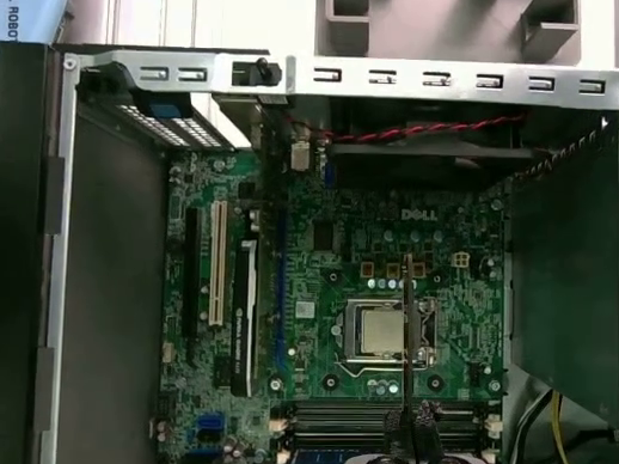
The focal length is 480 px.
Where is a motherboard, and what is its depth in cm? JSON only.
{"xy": [282, 347], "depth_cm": 33.5}
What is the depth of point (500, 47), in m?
0.367
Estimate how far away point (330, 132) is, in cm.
21.0
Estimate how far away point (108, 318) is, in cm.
26.9
